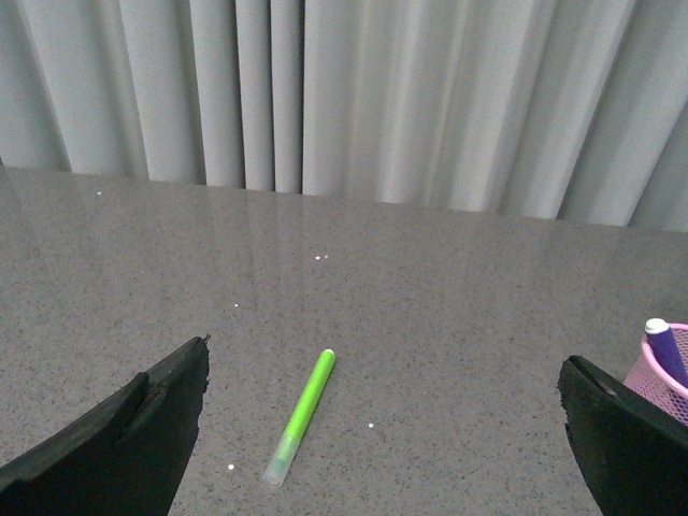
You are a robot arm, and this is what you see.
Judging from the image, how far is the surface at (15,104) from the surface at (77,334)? 0.537 metres
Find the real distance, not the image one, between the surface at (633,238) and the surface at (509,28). 0.371 metres
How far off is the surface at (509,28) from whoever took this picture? 0.565 metres
